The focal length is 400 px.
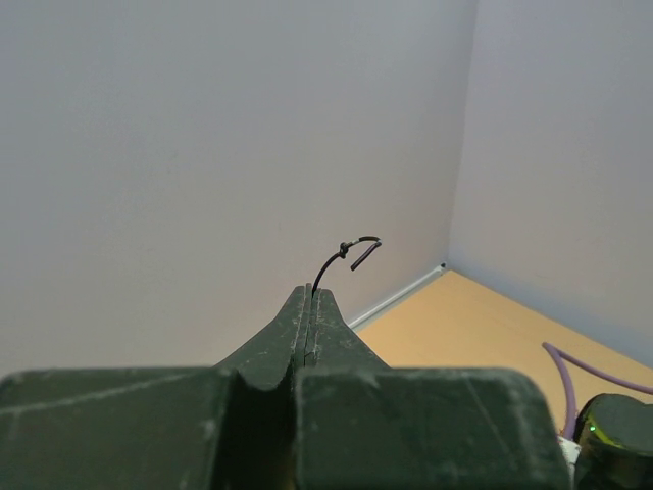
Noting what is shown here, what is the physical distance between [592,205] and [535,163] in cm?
14.2

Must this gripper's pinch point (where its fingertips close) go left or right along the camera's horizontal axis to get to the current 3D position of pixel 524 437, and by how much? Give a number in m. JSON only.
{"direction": "right", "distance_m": 0.021}

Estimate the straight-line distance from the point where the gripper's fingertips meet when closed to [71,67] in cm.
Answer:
44.7

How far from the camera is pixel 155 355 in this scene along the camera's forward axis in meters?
0.647

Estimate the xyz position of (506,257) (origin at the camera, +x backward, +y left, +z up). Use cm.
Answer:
(-99.9, -44.5, -1.8)

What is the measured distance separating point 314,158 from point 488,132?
0.459 metres

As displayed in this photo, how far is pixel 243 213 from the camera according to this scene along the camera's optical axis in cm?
64.7

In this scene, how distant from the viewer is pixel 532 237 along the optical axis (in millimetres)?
926

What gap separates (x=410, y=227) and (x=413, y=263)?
0.123 m

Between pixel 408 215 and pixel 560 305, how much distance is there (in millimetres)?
414

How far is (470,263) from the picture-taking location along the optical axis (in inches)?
43.05

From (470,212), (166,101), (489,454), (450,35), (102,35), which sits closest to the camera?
(489,454)

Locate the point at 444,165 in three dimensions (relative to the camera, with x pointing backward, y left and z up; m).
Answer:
(-0.960, -0.277, 0.204)

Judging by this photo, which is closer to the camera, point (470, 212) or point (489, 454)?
point (489, 454)

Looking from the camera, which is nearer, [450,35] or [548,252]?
[450,35]

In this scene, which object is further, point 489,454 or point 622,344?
point 622,344

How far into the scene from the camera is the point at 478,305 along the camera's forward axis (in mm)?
1000

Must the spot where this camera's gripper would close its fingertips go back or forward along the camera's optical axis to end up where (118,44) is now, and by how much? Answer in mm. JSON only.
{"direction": "forward", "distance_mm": 299}

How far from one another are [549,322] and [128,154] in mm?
935

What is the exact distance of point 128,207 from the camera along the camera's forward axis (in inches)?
20.70

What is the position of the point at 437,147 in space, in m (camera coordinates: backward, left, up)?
(-0.911, -0.246, 0.236)

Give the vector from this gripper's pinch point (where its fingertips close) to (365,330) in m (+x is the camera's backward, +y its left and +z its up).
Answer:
(-0.804, -0.092, -0.173)

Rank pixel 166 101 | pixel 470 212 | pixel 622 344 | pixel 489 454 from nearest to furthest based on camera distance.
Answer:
pixel 489 454, pixel 166 101, pixel 622 344, pixel 470 212

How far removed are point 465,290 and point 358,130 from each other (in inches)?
21.63

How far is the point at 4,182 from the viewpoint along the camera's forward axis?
0.431 meters

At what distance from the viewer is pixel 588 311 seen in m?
0.884

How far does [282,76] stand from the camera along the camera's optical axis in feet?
1.946
